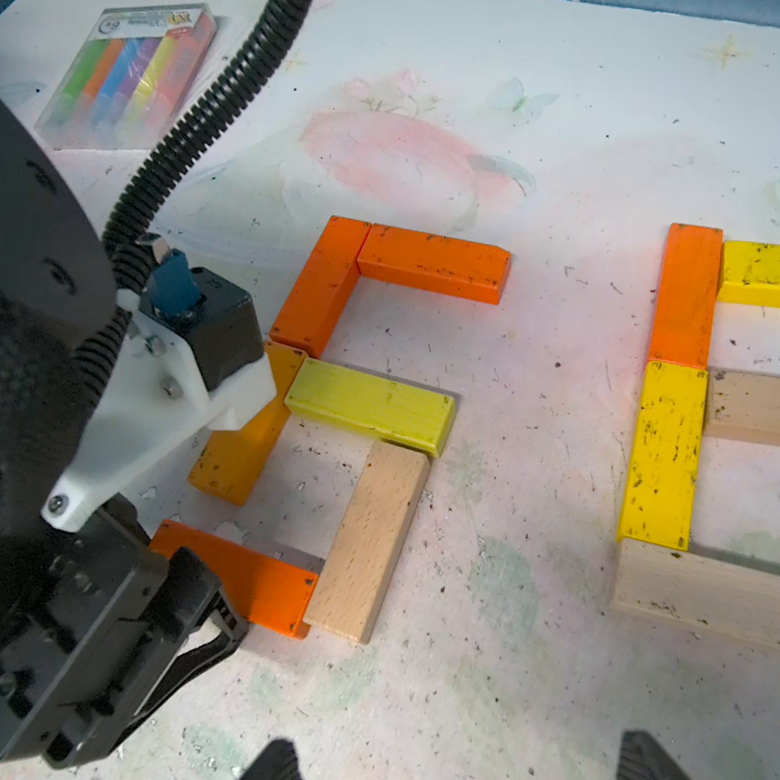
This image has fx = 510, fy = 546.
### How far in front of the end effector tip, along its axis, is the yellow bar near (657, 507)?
Approximately 5.5 in.

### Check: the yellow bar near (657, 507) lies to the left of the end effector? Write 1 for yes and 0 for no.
0

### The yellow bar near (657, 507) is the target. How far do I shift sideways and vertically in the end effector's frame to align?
Right: 3.8 in, down: 1.3 in.

